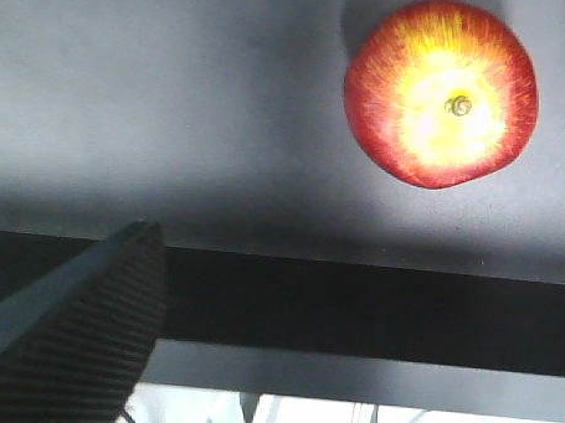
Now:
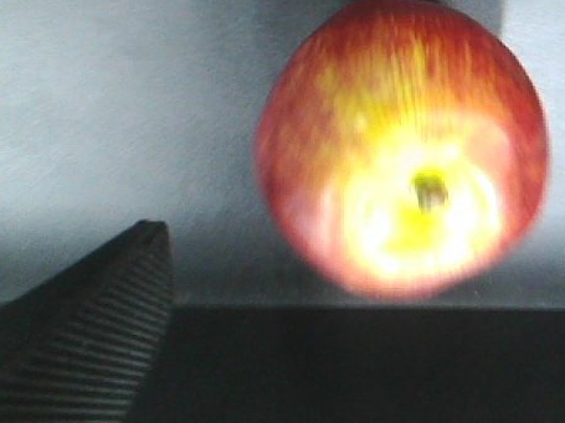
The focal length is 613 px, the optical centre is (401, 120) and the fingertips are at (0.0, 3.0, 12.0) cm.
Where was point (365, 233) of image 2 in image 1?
[416, 129]
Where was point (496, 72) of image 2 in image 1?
[503, 34]
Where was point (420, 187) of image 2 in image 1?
[454, 99]
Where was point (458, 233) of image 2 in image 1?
[476, 136]
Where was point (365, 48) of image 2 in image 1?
[425, 13]
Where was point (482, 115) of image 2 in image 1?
[495, 56]
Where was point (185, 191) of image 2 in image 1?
[270, 154]
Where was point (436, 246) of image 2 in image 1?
[461, 143]
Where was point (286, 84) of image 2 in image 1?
[370, 40]
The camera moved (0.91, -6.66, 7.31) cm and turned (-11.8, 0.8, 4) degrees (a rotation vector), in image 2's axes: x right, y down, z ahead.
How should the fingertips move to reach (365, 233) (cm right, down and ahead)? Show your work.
Match in image 1: (416, 129)
Lens distortion: small
With the camera's turn undone = (416, 129) rotated by (11.8, -0.8, -4) degrees = (404, 1)
Parallax in y = 1 - 233 = -232 px
Pixels from centre = 1 - 120 = -119 px
Depth = (focal length · move down - pixels from centre · move ahead) / parallax = (613 · (-6.66) - (-119) · 7.31) / (-232) = (-4082.58 - (-869.89)) / (-232) = -3212.69 / (-232) = 13.8 cm
Right of the camera = (x - centre x) · depth / focal length = (365 - 401) · 13.8 / 613 = -0.8 cm
Down from the camera = (y - centre y) · depth / focal length = (233 - 120) · 13.8 / 613 = 2.5 cm
From the fingertips = (right, down, depth) - fingertips = (-0.8, 2.5, 13.8) - (0.0, 3.0, 12.0) = (-0.8, -0.5, 1.8) cm
Between the fingers? no
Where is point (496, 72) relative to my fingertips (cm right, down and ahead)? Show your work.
Match in image 1: (503, 34)
Lens distortion: small
With the camera's turn undone = (503, 34) rotated by (11.8, -0.8, -4) degrees = (488, -107)
Parallax in y = -107 - 72 = -179 px
Pixels from centre = -107 - 120 = -227 px
Depth = (focal length · move down - pixels from centre · move ahead) / parallax = (613 · (-6.66) - (-227) · 7.31) / (-179) = (-4082.58 - (-1659.37)) / (-179) = -2423.21 / (-179) = 13.5 cm
Right of the camera = (x - centre x) · depth / focal length = (496 - 401) · 13.5 / 613 = 2.1 cm
Down from the camera = (y - centre y) · depth / focal length = (72 - 120) · 13.5 / 613 = -1.1 cm
From the fingertips = (right, down, depth) - fingertips = (2.1, -1.1, 13.5) - (0.0, 3.0, 12.0) = (2.1, -4.1, 1.5) cm
Between the fingers? no
